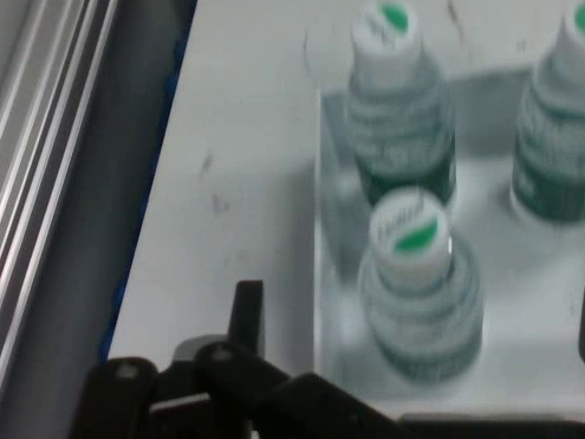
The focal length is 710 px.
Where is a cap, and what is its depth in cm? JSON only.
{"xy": [409, 230], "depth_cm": 28.3}
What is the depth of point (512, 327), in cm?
43.4
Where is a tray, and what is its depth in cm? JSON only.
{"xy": [530, 369], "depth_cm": 42.0}
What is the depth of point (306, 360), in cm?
45.3
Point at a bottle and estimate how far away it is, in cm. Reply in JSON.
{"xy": [401, 120], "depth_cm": 36.1}
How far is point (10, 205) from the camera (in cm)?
58.6
